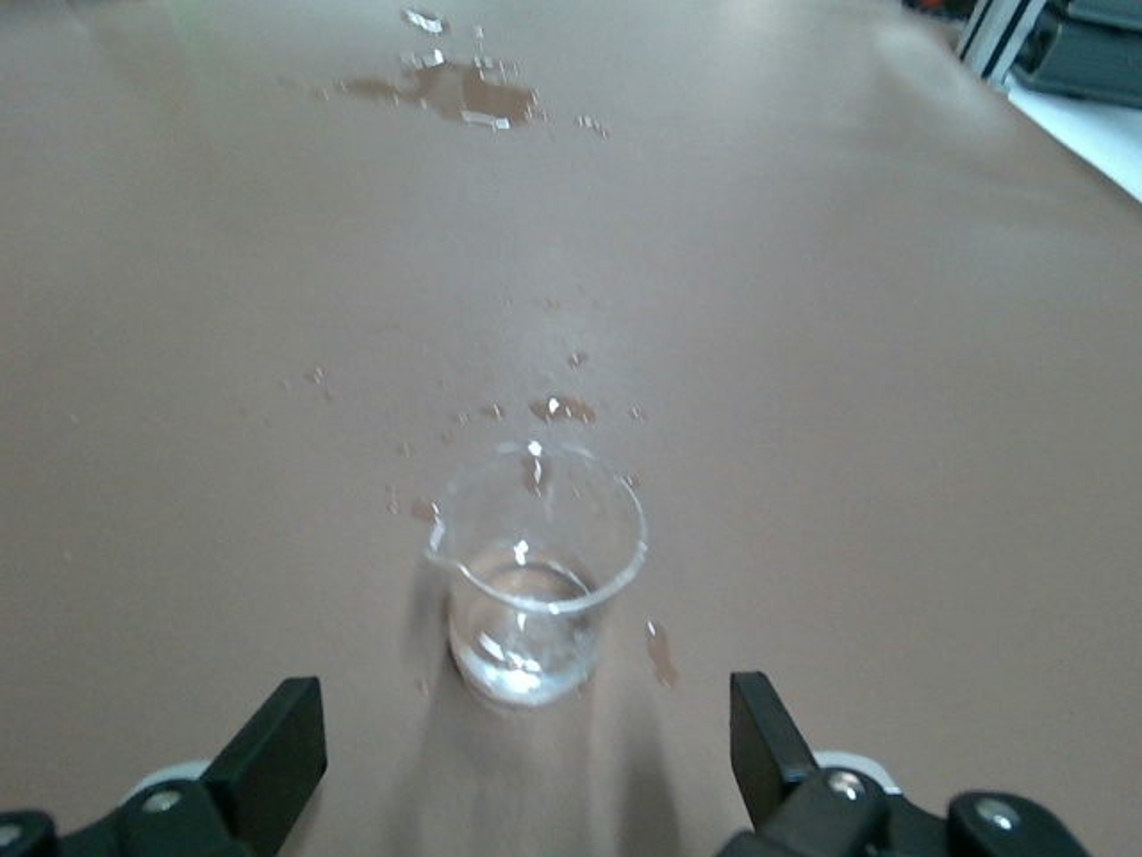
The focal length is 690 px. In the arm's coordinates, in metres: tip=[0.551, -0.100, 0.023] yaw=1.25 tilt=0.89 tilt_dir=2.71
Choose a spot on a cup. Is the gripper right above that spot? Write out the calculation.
Cup: at (541, 527)
Spot straight below the gripper: (515, 744)
Gap right in the image ≈ 0.006 m
Gap up in the image ≈ 0.075 m
Image right, in the arm's axes = (cos(yaw), sin(yaw)) = (cos(1.25), sin(1.25)) = (0.315, 0.949)
Image up, in the arm's axes = (-sin(yaw), cos(yaw)) = (-0.949, 0.315)
Move = gap right × image right + gap up × image up = 0.006 × (0.315, 0.949) + 0.075 × (-0.949, 0.315) = (-0.069, 0.029) m
New position = tip + move = (0.551, -0.100) + (-0.069, 0.029) = (0.482, -0.071) m
Length of the move = √((-0.069)² + 0.029²) = 0.075 m
Lined up (within 0.02 m)? 0.075 ≥ 0.02, so no
